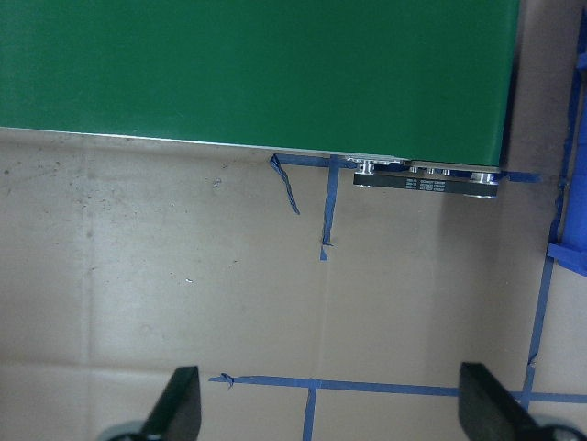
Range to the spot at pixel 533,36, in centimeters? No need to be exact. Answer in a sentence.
The estimated depth of the spot at pixel 533,36 from the camera is 42cm.
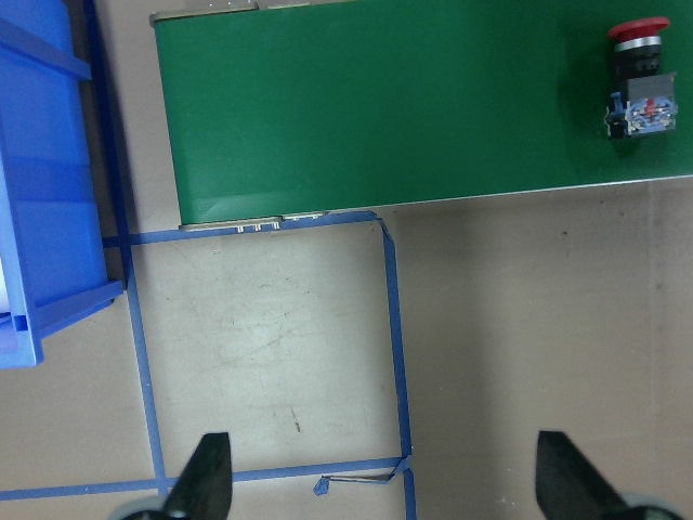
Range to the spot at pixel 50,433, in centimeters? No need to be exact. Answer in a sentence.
The estimated depth of the spot at pixel 50,433 from the camera is 48cm.
